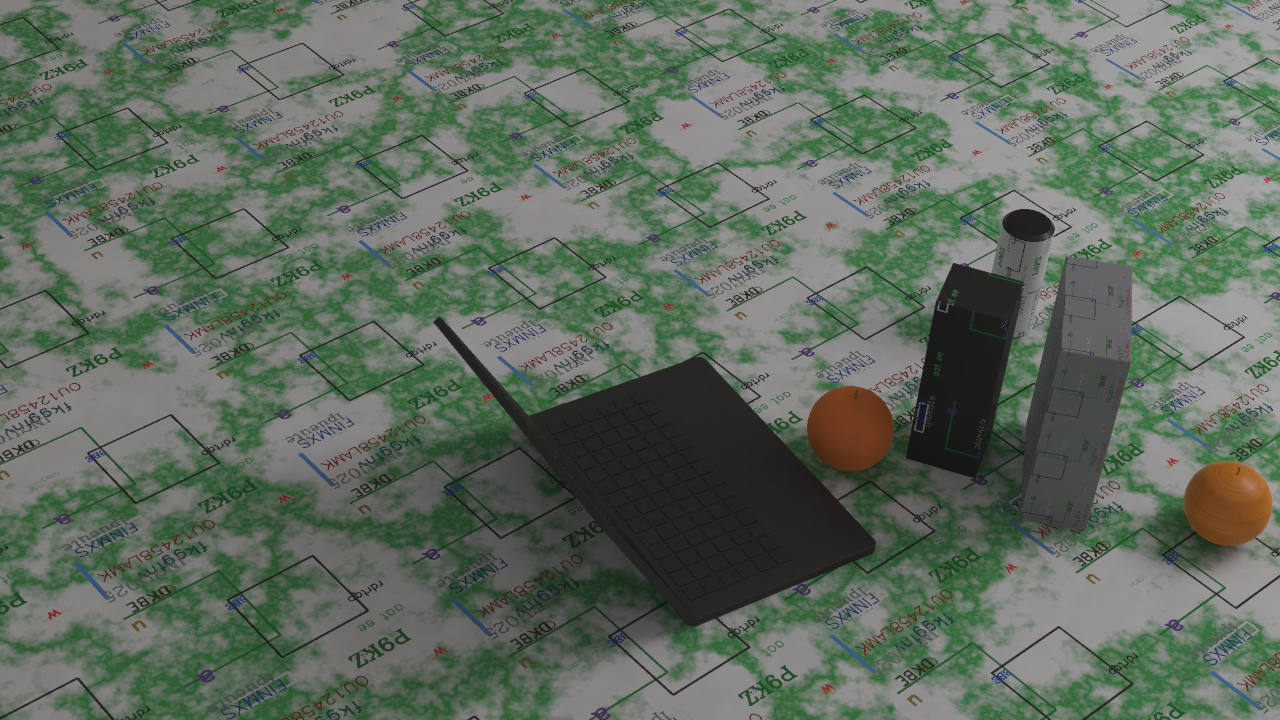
The image puts the box near 964,369 at a depth of 2.04 m.
The scene depth at the laptop near 690,486 is 2.07 m.
The can near 1024,259 is at a depth of 2.21 m.
Seen from the camera, of pixel 790,522 and pixel 939,279 the further one is pixel 939,279.
The direct distance between the box near 964,369 and pixel 939,279 works out to 0.33 m.
